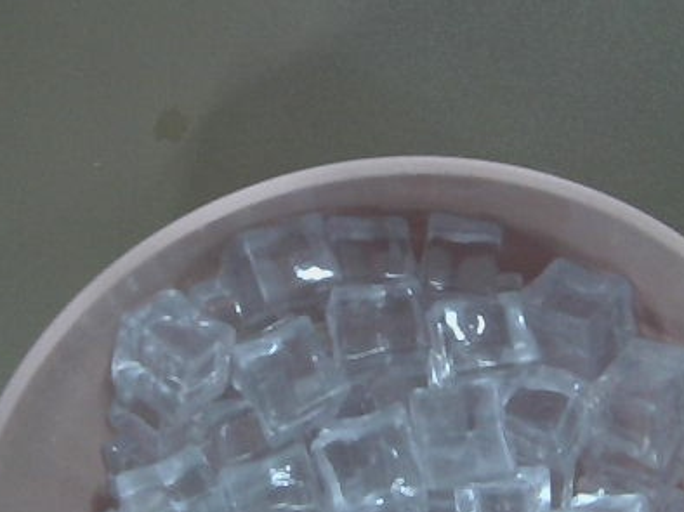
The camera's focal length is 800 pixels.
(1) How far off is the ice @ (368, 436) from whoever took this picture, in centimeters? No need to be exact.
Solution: 21 centimeters
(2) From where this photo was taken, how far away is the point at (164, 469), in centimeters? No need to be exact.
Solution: 21 centimeters
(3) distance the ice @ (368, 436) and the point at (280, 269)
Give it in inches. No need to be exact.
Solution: 2 inches
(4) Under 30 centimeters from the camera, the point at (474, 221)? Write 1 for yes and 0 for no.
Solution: 1
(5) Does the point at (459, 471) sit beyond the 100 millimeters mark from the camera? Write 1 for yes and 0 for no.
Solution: 1
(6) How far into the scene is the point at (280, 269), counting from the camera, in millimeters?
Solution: 207 millimeters
